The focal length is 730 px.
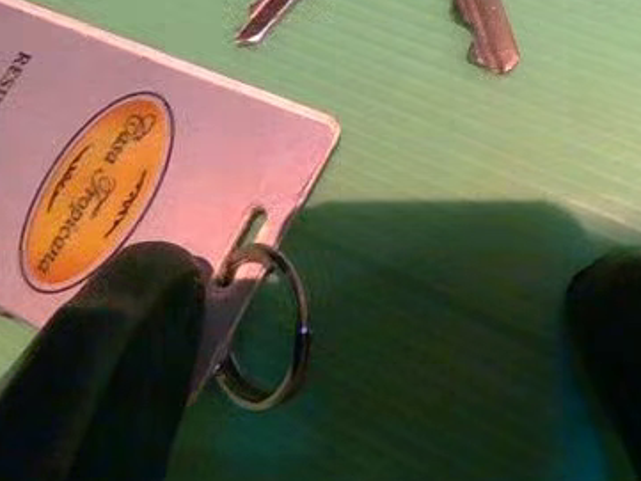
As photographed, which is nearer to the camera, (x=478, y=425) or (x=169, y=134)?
(x=478, y=425)

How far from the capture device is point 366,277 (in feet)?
0.36

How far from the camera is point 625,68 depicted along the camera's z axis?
104 millimetres

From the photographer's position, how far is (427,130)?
111mm

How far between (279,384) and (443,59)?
0.06 meters

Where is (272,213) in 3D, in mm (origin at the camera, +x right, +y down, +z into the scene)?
(-7, -4, 112)

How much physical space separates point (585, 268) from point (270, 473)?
0.173 ft

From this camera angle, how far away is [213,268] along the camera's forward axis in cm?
11.1

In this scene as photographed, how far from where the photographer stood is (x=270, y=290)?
0.11 meters

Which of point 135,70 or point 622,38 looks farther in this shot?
point 135,70

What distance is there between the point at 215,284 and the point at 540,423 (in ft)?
0.17

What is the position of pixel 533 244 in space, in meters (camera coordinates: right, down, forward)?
(0.031, 0.001, 0.104)

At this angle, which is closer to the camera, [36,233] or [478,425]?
[478,425]

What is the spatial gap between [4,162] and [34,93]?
1.4 centimetres

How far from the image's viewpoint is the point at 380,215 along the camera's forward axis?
0.363ft

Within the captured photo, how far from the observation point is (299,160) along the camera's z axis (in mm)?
114

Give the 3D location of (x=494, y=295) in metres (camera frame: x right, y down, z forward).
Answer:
(0.025, 0.008, 0.104)

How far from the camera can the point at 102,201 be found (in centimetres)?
11.9

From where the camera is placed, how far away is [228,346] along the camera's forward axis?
109 millimetres
